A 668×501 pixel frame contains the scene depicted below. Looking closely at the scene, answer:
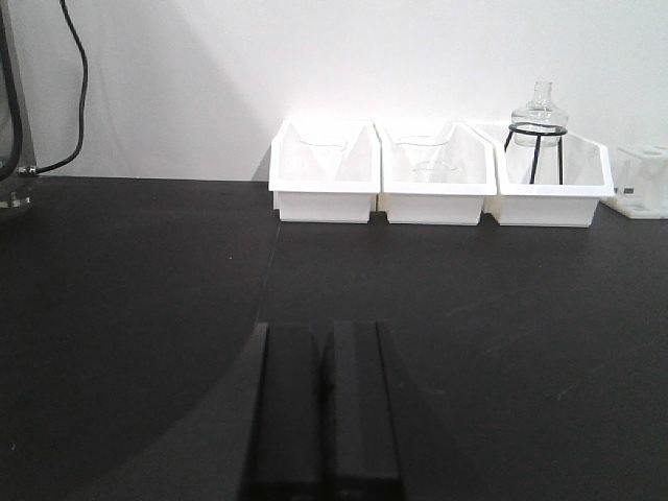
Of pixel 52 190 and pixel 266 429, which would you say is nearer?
pixel 266 429

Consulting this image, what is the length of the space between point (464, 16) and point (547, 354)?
0.592 metres

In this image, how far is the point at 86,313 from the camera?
50.4 cm

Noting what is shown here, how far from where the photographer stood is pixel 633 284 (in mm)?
583

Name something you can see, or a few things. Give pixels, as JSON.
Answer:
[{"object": "wire stand", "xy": [537, 157]}]

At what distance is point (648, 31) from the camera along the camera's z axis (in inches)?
33.17

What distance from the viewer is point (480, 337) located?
1.568 feet

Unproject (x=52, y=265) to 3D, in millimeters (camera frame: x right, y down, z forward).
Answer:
(-309, 44, 598)

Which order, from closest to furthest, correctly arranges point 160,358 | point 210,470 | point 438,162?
point 210,470 → point 160,358 → point 438,162

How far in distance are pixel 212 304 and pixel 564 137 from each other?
622 mm

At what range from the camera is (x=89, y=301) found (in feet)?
1.726

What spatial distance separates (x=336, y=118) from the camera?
907mm

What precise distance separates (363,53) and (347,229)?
12.78 inches

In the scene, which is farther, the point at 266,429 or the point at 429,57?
the point at 429,57

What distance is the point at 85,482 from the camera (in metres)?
0.318

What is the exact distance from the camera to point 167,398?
15.46 inches

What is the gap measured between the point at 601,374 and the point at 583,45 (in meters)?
0.627

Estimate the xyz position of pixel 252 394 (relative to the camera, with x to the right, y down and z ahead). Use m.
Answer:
(-0.012, 0.029, 0.089)
